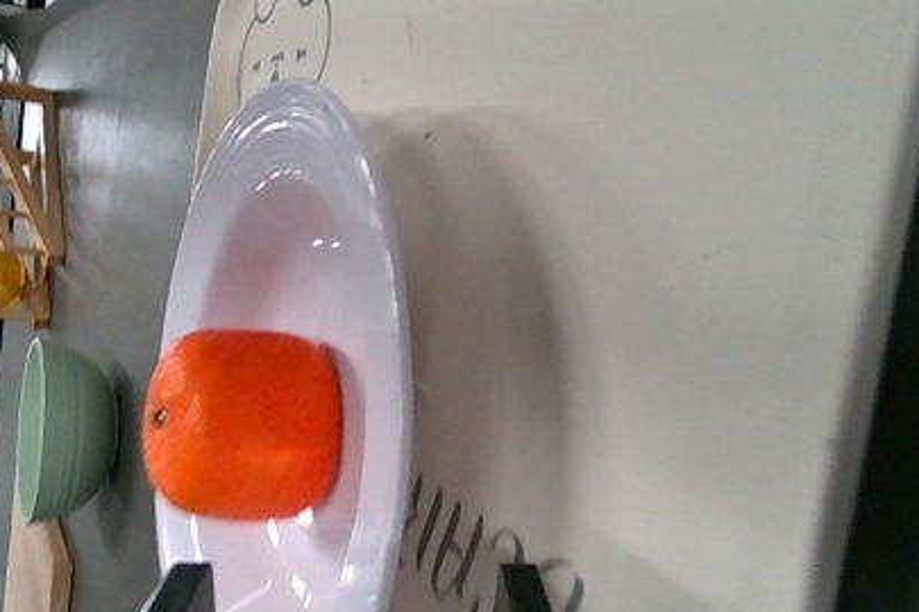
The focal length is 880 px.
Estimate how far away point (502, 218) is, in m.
0.230
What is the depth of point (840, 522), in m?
0.141
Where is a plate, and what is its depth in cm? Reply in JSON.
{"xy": [287, 250], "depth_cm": 32.9}
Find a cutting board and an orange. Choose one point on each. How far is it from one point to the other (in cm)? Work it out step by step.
Cutting board: at (39, 563), depth: about 81.2 cm
Orange: at (241, 404), depth: about 27.6 cm
Offset across the image: about 34.8 cm
Depth offset = 81.2 - 27.6 = 53.6 cm
Distance = sqrt(offset across the image^2 + depth offset^2) = sqrt(34.8^2 + 53.6^2) = 63.9 cm
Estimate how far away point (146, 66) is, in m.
0.651
